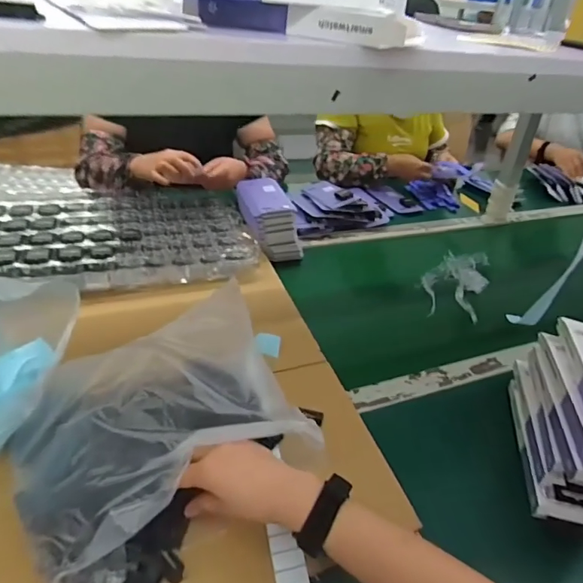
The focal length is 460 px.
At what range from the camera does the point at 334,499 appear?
1.369 feet

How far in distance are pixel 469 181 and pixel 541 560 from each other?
3.696 feet

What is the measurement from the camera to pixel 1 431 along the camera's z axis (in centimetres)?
46.9

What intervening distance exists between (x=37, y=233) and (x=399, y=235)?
0.780 meters

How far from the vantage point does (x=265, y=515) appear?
0.426 m

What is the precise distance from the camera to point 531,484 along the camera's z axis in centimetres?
53.4

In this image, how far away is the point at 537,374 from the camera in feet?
1.922

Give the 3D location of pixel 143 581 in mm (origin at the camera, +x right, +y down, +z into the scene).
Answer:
(-131, 257, 431)

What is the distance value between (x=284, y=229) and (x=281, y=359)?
301 mm

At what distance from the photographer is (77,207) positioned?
3.170ft

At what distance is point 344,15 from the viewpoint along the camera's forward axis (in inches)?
15.21

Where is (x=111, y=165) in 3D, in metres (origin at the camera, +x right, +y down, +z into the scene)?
(-0.398, -0.282, 1.038)

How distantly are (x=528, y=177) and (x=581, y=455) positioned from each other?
1.332m

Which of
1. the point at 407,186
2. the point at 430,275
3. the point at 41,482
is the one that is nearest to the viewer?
the point at 41,482

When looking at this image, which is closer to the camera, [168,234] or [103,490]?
[103,490]

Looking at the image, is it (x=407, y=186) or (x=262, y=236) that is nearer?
(x=262, y=236)

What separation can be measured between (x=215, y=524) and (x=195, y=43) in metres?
0.451

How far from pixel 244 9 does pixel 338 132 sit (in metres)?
0.930

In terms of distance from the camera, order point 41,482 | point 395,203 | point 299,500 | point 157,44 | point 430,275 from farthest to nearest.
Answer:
point 395,203
point 430,275
point 41,482
point 299,500
point 157,44

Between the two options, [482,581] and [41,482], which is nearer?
[482,581]

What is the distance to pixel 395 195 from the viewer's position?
49.29 inches

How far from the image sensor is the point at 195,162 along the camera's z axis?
3.112ft

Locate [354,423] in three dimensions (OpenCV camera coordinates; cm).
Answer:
(8.4, 17.2, 60.8)
